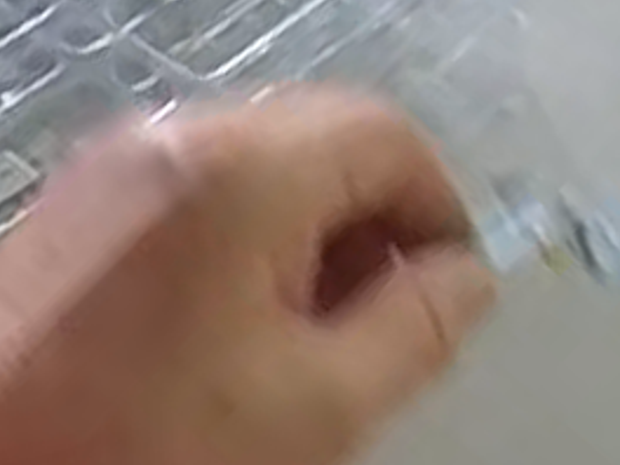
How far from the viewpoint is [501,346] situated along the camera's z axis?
533mm

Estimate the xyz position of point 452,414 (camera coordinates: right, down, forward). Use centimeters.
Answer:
(4.5, 5.8, 50.9)

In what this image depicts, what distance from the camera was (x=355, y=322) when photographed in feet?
1.057

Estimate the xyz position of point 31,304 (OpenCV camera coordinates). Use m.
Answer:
(-0.051, 0.013, 0.301)

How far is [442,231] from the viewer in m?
0.349

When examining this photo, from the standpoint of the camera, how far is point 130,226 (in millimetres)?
302

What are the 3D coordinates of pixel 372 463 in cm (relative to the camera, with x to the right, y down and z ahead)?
(1.9, 7.1, 49.1)

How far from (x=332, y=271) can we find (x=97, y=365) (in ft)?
0.208

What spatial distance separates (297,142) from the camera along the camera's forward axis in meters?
0.312

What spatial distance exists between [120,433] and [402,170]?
86mm

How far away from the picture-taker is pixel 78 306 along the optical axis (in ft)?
0.959

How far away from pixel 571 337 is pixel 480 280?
198mm

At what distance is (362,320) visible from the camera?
323 millimetres

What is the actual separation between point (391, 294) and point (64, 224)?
6.7 centimetres

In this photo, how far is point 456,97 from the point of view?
22.90 inches

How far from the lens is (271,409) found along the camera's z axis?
29.5 centimetres
